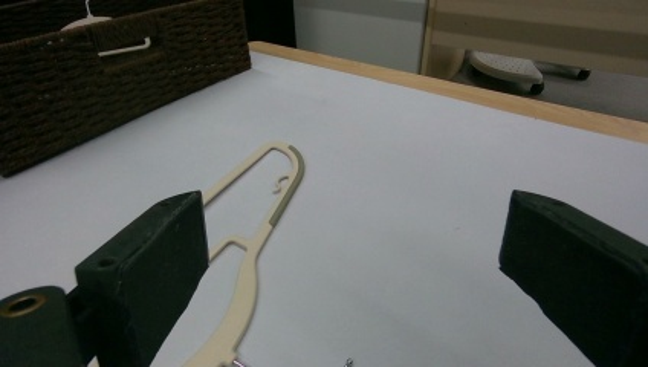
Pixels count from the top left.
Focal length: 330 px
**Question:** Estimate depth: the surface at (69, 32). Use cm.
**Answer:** Close to 35.8 cm.

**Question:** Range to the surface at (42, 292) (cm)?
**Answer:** I'd estimate 6.0 cm.

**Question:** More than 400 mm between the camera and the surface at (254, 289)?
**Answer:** no

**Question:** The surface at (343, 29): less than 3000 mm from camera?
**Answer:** yes

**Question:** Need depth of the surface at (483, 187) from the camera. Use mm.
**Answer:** Close to 309 mm.

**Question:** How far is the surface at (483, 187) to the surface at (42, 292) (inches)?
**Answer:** Best guess: 12.6 in.

